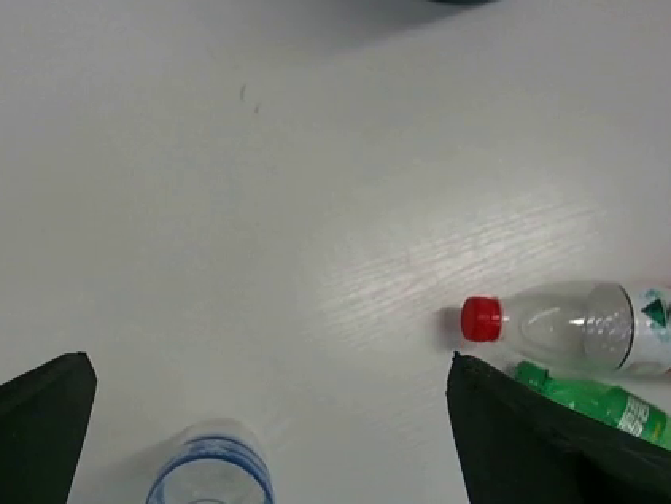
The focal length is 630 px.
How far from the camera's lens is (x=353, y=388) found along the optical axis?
1.467ft

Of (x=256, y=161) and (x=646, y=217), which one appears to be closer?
(x=256, y=161)

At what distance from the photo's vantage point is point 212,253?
1.480 ft

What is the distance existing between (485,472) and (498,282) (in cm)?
36.5

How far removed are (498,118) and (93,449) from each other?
38.9 centimetres

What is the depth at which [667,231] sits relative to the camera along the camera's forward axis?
19.64 inches

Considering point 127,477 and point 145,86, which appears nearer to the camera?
point 127,477

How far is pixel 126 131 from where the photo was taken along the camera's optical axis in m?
0.46

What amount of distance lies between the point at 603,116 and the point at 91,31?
401mm

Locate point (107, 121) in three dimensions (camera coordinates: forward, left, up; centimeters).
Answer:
(45.8, 17.0, 9.7)

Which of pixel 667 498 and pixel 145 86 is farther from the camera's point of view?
pixel 145 86

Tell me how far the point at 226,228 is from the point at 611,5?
0.36 meters

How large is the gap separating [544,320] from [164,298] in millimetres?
281

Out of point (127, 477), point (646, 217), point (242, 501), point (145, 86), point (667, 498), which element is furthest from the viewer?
point (646, 217)

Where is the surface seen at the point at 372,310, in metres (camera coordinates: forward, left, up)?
(0.459, -0.027, -0.044)

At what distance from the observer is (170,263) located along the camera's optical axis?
44.6 cm

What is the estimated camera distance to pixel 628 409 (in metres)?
0.42

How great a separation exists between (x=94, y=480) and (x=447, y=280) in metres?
0.29

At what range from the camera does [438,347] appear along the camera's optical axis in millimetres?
460

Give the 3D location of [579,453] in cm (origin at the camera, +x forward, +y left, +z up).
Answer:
(8.6, -3.3, -2.8)

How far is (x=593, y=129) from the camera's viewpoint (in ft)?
1.66

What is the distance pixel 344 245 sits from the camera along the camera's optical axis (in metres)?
0.46

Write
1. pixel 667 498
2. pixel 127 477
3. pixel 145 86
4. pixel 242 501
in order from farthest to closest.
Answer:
pixel 145 86, pixel 127 477, pixel 242 501, pixel 667 498
